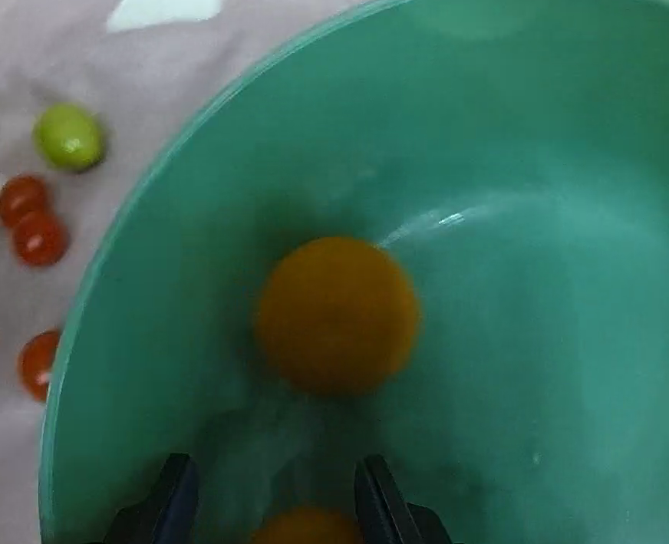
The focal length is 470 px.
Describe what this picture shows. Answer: A robot gripper's dark fingers reach over a large green bowl holding round orange objects, with small red and green round fruits on the pale surface outside it.
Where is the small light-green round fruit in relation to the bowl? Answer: It is outside the bowl, on the pale surface to its left.
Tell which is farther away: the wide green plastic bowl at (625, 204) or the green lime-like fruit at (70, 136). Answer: It's the green lime-like fruit.
